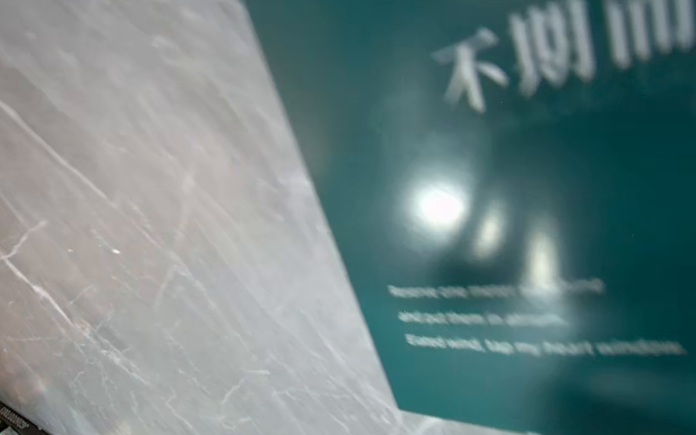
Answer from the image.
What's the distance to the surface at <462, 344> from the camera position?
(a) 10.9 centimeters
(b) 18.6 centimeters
a
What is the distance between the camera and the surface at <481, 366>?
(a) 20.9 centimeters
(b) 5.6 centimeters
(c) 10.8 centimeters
c
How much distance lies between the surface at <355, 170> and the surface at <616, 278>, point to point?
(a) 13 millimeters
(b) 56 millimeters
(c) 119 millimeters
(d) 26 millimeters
b
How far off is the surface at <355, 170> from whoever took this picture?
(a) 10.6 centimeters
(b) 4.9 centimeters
a
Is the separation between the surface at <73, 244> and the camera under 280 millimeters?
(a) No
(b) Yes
b
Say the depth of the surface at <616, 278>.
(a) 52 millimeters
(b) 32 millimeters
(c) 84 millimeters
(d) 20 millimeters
c
